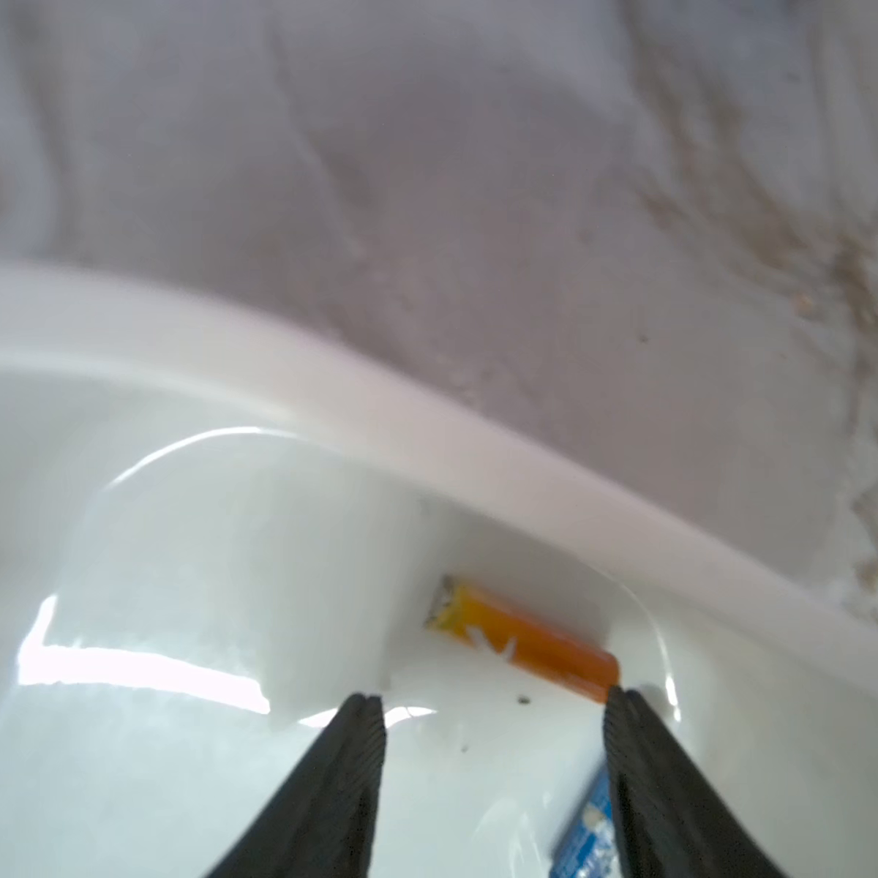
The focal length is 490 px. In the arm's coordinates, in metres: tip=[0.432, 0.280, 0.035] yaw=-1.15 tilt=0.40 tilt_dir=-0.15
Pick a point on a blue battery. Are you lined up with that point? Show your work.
Blue battery: pixel (583, 829)
Going straight down, the gripper lands at: (487, 676)
Offset right in the image ≈ 0.023 m
Offset up in the image ≈ -0.039 m
Image right, in the arm's axes = (cos(yaw), sin(yaw)) = (cos(-1.15), sin(-1.15)) = (0.408, -0.913)
Image up, in the arm's axes = (-sin(yaw), cos(yaw)) = (0.913, 0.408)
Move = offset right · image right + offset up · image up = 0.023 · (0.408, -0.913) + (-0.039) · (0.913, 0.408) = (-0.026, -0.037) m
Goal = tip + move = (0.432, 0.280) + (-0.026, -0.037) = (0.406, 0.243) m
Length of the move = √((-0.026)² + (-0.037)²) = 0.045 m
Lined up (within 0.02 m)? 0.045 ≥ 0.02, so no
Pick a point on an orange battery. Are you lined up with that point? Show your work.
Orange battery: pixel (524, 644)
Going straight down, the gripper lands at: (487, 676)
Offset right in the image ≈ 0.006 m
Offset up in the image ≈ 0.009 m
Image right, in the arm's axes = (cos(yaw), sin(yaw)) = (cos(-1.15), sin(-1.15)) = (0.408, -0.913)
Image up, in the arm's axes = (-sin(yaw), cos(yaw)) = (0.913, 0.408)
Move = offset right · image right + offset up · image up = 0.006 · (0.408, -0.913) + 0.009 · (0.913, 0.408) = (0.011, -0.002) m
Goal = tip + move = (0.432, 0.280) + (0.011, -0.002) = (0.443, 0.278) m
Length of the move = √(0.011² + (-0.002)²) = 0.011 m
Lined up (within 0.02 m)? 0.011 < 0.02, so yes
